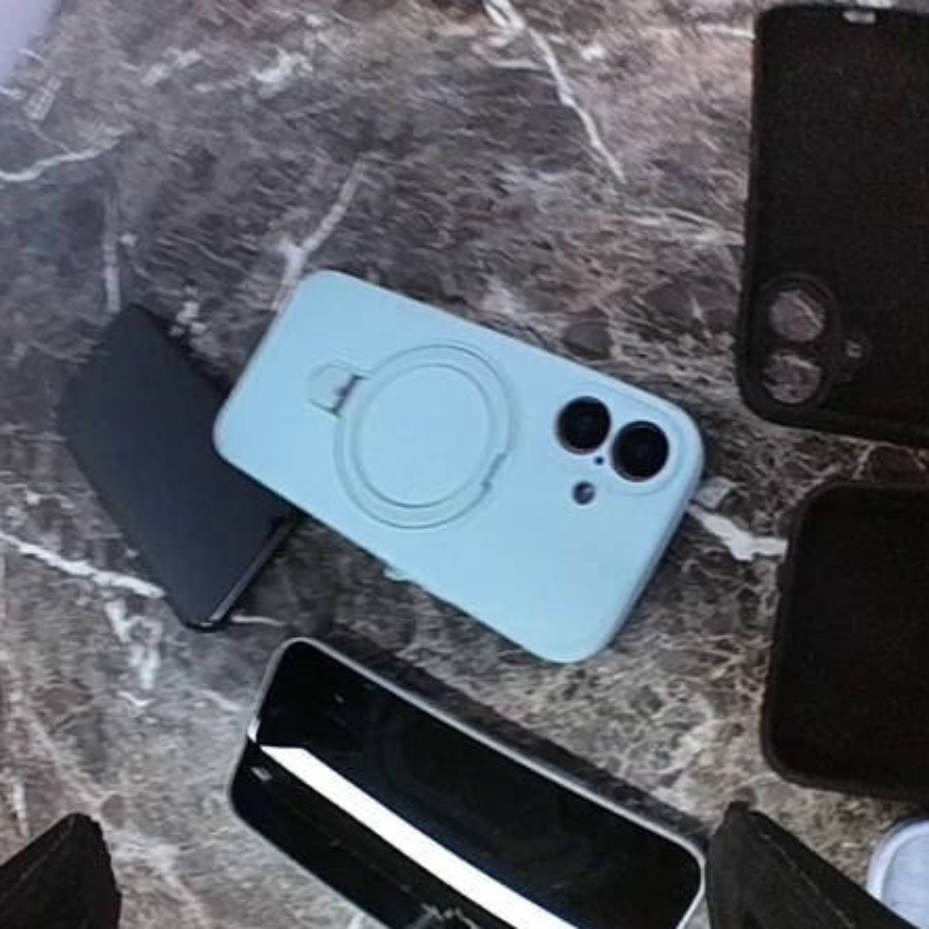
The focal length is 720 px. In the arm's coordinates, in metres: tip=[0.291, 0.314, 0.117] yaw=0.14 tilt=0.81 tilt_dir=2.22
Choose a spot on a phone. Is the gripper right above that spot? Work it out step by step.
Phone: at (521, 877)
Where the gripper would land: (582, 773)
Error right in the image ≈ -0.017 m
Error up in the image ≈ -0.031 m
Image right, in the arm's axes = (cos(yaw), sin(yaw)) = (cos(0.14), sin(0.14)) = (0.990, 0.140)
Image up, in the arm's axes = (-sin(yaw), cos(yaw)) = (-0.140, 0.990)
Move = error right · image right + error up · image up = -0.017 · (0.990, 0.140) + (-0.031) · (-0.140, 0.990) = (-0.012, -0.033) m
Target = tip + move = (0.291, 0.314) + (-0.012, -0.033) = (0.279, 0.281) m
Length of the move = √((-0.012)² + (-0.033)²) = 0.035 m
Lined up (within 0.02 m)? 0.035 ≥ 0.02, so no
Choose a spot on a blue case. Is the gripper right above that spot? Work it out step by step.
Blue case: at (399, 420)
Where the gripper would land: (582, 773)
Error right in the image ≈ -0.048 m
Error up in the image ≈ 0.102 m
Image right, in the arm's axes = (cos(yaw), sin(yaw)) = (cos(0.14), sin(0.14)) = (0.990, 0.140)
Image up, in the arm's axes = (-sin(yaw), cos(yaw)) = (-0.140, 0.990)
Move = error right · image right + error up · image up = -0.048 · (0.990, 0.140) + 0.102 · (-0.140, 0.990) = (-0.062, 0.094) m
Target = tip + move = (0.291, 0.314) + (-0.062, 0.094) = (0.229, 0.408) m
Length of the move = √((-0.062)² + 0.094²) = 0.113 m
Lined up (within 0.02 m)? 0.113 ≥ 0.02, so no
